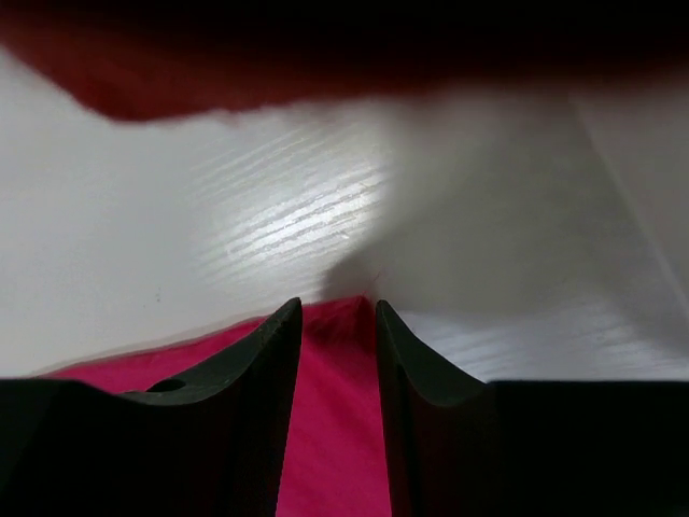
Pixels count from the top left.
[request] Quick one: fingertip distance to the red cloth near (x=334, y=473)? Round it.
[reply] About 8cm
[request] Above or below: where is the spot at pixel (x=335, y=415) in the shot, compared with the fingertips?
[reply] Below
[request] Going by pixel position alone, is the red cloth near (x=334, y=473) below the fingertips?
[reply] Yes
